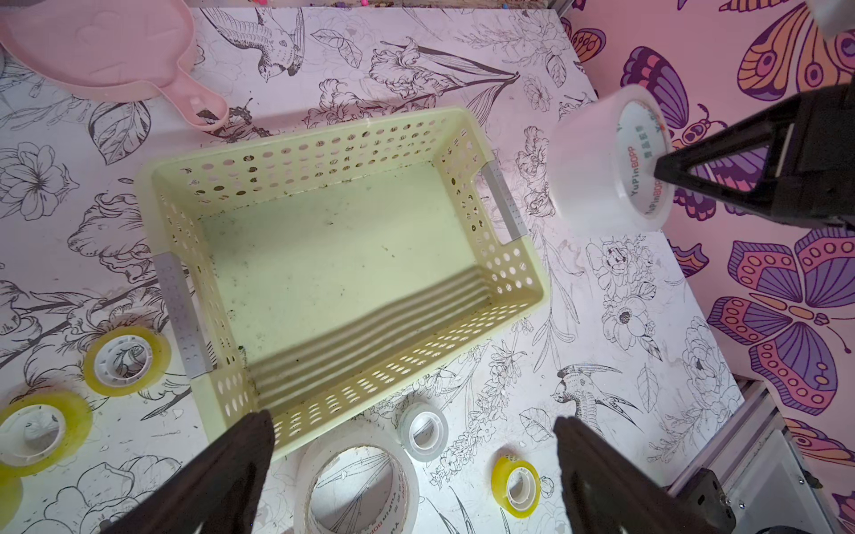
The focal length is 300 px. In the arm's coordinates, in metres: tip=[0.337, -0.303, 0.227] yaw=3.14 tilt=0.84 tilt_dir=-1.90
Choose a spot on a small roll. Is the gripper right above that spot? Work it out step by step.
Small roll: at (423, 429)
Going straight down, the gripper lands at: (342, 389)
Offset right in the image ≈ 0.086 m
Offset up in the image ≈ -0.039 m
Image right, in the arm's axes = (cos(yaw), sin(yaw)) = (cos(3.14), sin(3.14)) = (-1.000, 0.002)
Image up, in the arm's axes = (-sin(yaw), cos(yaw)) = (-0.002, -1.000)
Move = offset right · image right + offset up · image up = 0.086 · (-1.000, 0.002) + (-0.039) · (-0.002, -1.000) = (-0.086, 0.039) m
Goal = tip + move = (0.337, -0.303) + (-0.086, 0.039) = (0.251, -0.264) m
Length of the move = √((-0.086)² + 0.039²) = 0.094 m
Lined up (within 0.02 m)? 0.094 ≥ 0.02, so no
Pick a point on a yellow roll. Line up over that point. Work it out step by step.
Yellow roll: at (515, 477)
Going straight down, the gripper lands at: (342, 389)
Offset right in the image ≈ 0.190 m
Offset up in the image ≈ -0.089 m
Image right, in the arm's axes = (cos(yaw), sin(yaw)) = (cos(3.14), sin(3.14)) = (-1.000, 0.002)
Image up, in the arm's axes = (-sin(yaw), cos(yaw)) = (-0.002, -1.000)
Move = offset right · image right + offset up · image up = 0.190 · (-1.000, 0.002) + (-0.089) · (-0.002, -1.000) = (-0.190, 0.089) m
Goal = tip + move = (0.337, -0.303) + (-0.190, 0.089) = (0.147, -0.214) m
Length of the move = √((-0.190)² + 0.089²) = 0.210 m
Lined up before moving (within 0.02 m)? 0.210 ≥ 0.02, so no
